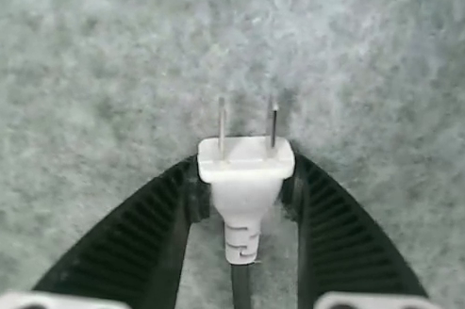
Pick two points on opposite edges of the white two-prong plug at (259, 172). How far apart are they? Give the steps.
Actual span ≈ 2.2 cm
Endpoints: (211, 188), (295, 162)
Span in pixels = √((295 − 211)² + (188 − 162)²) = 88 px
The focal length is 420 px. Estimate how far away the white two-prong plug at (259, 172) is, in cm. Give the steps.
Depth = focal length × actual span ÷ span in pixels = 420 × 2.2 ÷ 88 = 10.5 cm
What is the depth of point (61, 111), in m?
0.109
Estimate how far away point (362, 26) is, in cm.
10.7
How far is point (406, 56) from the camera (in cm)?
11.0
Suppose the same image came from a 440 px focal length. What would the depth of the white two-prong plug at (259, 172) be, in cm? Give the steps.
Depth = focal length × actual span ÷ span in pixels = 440 × 2.2 ÷ 88 = 11.0 cm
